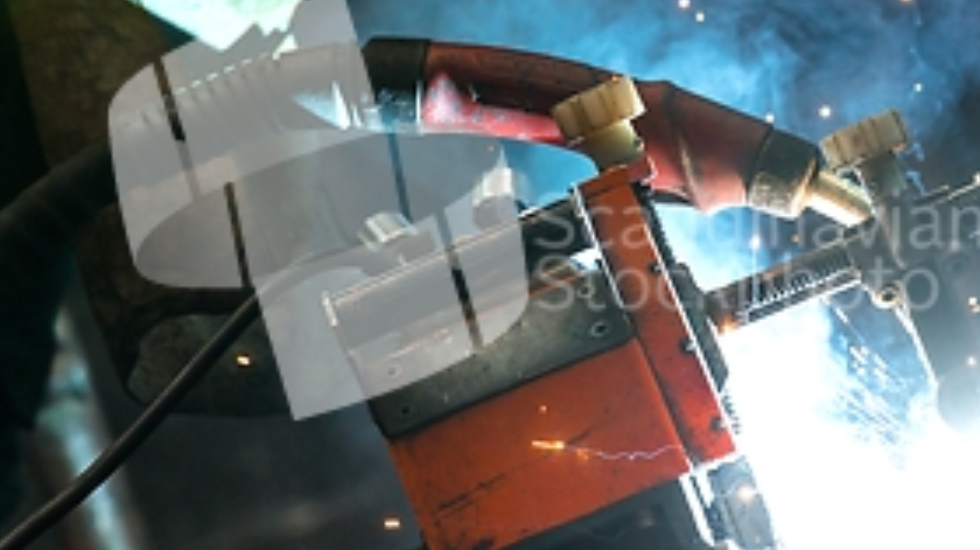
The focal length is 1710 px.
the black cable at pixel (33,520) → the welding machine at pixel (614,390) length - 303 mm.
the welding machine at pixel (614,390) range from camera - 917 mm.
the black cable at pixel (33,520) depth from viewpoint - 816 mm.
